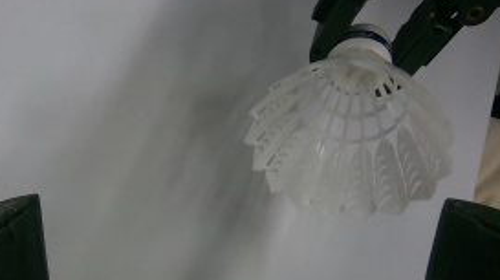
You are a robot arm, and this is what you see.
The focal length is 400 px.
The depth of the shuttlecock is 0.15 m.
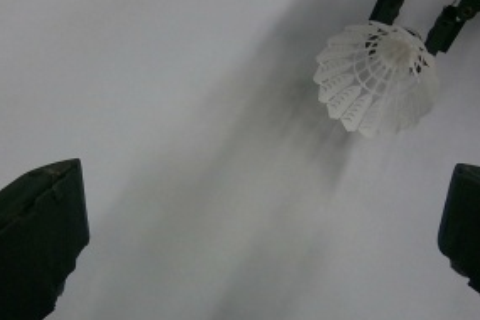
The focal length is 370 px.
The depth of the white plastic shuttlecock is 0.22 m.
